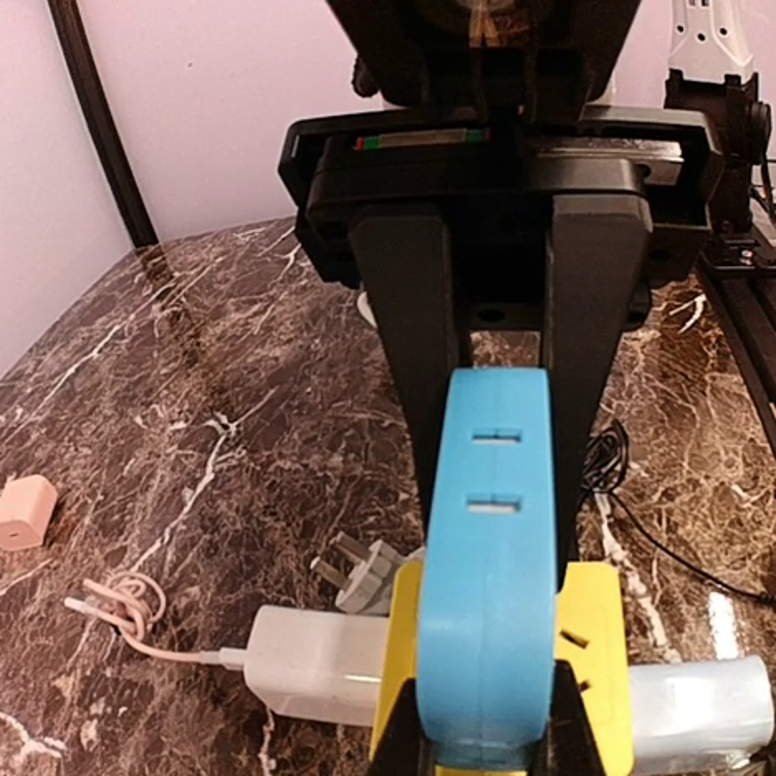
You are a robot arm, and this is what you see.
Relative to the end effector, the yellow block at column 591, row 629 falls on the right.
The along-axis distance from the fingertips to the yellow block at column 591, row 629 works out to 3.1 cm.
